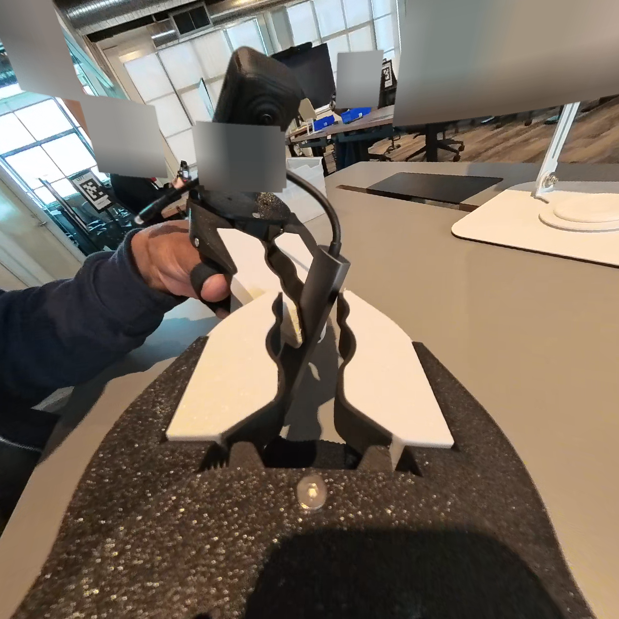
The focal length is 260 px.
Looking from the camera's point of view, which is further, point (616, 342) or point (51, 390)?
point (51, 390)

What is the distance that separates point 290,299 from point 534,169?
0.49 meters

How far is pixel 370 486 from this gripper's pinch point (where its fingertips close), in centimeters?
10.3

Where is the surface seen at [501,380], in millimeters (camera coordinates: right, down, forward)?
(130, 48, 176)

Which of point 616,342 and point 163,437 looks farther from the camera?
point 616,342

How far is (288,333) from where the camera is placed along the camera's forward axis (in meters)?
0.15

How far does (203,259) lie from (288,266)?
0.193 feet

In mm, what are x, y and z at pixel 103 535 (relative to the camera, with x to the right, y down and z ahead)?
(-37, 40, 47)

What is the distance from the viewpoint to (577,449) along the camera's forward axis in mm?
136

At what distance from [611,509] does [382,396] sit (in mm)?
139

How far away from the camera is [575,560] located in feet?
0.36

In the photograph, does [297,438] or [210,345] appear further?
[297,438]

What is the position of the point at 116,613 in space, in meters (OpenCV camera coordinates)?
(-0.027, 0.043, 0.036)

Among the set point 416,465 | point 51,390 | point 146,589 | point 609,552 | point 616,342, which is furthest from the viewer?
point 51,390

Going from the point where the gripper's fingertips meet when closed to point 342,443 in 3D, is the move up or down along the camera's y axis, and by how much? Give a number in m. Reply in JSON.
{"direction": "down", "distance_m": 0.099}

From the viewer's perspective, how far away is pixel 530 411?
157mm

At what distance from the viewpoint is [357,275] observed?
331 millimetres

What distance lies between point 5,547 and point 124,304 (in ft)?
0.66

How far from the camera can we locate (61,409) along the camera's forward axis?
1.037 ft

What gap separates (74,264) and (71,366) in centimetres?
426.5

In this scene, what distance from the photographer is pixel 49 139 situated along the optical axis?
13.174 feet

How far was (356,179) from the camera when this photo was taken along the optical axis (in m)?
0.69

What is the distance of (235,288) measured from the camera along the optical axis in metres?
0.15

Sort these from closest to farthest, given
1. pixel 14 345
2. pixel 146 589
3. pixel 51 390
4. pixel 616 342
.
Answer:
pixel 146 589 → pixel 616 342 → pixel 14 345 → pixel 51 390

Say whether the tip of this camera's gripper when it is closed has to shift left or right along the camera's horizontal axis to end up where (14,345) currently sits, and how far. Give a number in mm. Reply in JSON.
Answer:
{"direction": "left", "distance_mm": 306}

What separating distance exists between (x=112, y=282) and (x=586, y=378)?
386 millimetres

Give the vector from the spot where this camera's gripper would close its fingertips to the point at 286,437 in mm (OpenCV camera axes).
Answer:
(-18, 103, 49)
